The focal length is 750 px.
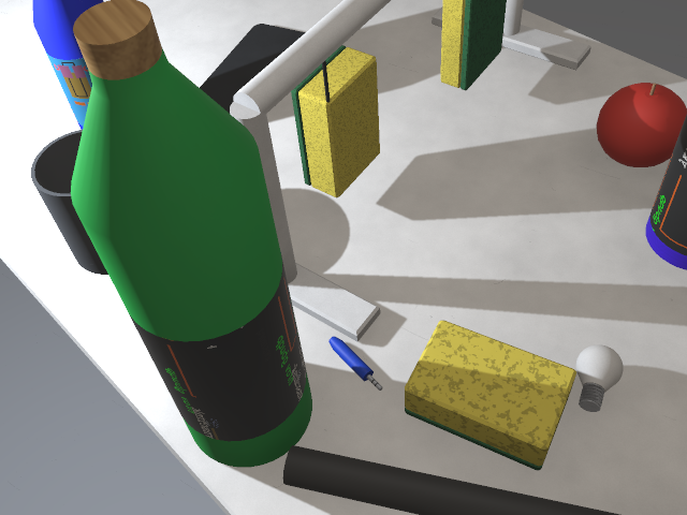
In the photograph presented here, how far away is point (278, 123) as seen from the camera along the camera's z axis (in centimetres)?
70.9

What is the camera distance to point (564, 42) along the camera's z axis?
734mm

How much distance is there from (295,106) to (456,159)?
0.178 metres

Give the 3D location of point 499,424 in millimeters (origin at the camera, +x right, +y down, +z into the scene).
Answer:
(96, 103, 464)

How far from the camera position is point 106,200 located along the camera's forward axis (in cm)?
31.0

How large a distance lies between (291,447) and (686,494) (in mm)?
244

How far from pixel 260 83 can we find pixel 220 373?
175 mm

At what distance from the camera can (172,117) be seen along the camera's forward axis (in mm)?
298

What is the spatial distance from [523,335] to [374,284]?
0.118m

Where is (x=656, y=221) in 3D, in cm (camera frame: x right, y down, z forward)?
(23.4, -2.7, 56.8)

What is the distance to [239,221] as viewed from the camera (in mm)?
329

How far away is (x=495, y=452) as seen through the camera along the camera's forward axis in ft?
1.597

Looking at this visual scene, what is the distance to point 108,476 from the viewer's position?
4.755ft

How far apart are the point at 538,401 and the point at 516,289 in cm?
11.8

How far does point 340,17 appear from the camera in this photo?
485 millimetres

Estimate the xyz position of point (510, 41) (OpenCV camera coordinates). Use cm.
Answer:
(16.5, -21.4, 74.4)

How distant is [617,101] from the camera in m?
0.608

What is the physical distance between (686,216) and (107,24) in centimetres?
42.2
